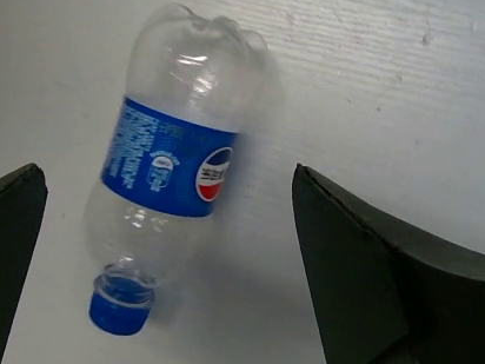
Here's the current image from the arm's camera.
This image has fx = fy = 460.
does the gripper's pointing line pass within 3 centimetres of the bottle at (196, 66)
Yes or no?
yes

